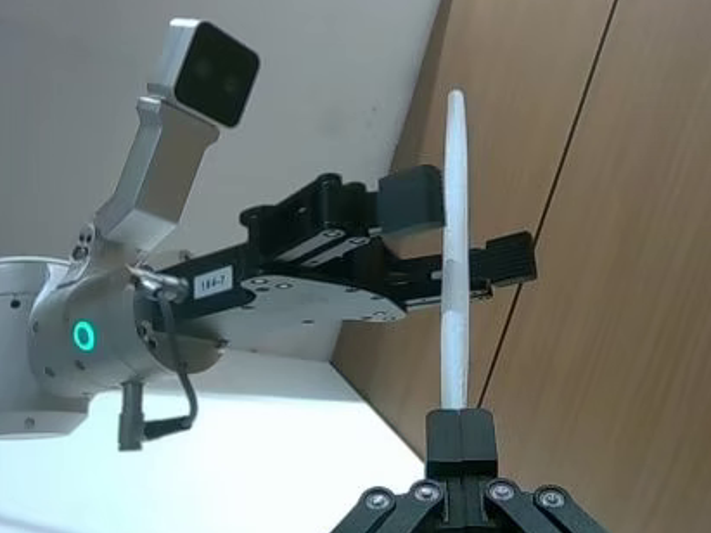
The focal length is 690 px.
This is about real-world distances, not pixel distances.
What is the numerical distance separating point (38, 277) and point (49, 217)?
598 mm

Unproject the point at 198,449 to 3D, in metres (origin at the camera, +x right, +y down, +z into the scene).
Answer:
(-0.159, 0.186, 0.708)

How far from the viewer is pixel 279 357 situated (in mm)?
1074

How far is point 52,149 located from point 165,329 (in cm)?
66.7

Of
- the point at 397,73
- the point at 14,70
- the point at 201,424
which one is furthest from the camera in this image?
the point at 397,73

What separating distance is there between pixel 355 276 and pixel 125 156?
713mm

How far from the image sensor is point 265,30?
94.5 centimetres

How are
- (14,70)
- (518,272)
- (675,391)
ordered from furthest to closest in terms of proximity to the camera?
(14,70)
(675,391)
(518,272)

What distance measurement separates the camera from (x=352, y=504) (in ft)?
2.213

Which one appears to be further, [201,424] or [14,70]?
[14,70]

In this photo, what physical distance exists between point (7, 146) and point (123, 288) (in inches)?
25.95

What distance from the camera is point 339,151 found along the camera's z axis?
102.7 cm

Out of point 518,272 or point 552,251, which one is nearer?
point 518,272

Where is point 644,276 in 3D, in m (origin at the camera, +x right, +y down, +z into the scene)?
(0.252, 0.008, 0.576)

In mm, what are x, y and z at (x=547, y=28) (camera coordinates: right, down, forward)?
(222, -275, 773)

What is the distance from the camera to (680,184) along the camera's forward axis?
1.844 ft

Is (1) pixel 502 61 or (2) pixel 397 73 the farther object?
(2) pixel 397 73

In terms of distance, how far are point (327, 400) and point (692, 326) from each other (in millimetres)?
535

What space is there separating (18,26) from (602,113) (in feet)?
2.279

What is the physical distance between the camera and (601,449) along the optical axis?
1.905ft

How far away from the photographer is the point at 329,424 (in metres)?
0.860

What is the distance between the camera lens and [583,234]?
655 millimetres

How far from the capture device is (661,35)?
61.4cm
